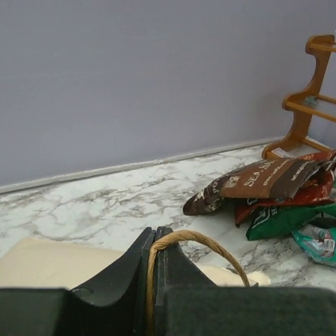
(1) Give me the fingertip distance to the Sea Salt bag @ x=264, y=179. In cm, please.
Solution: Close to 42.3 cm.
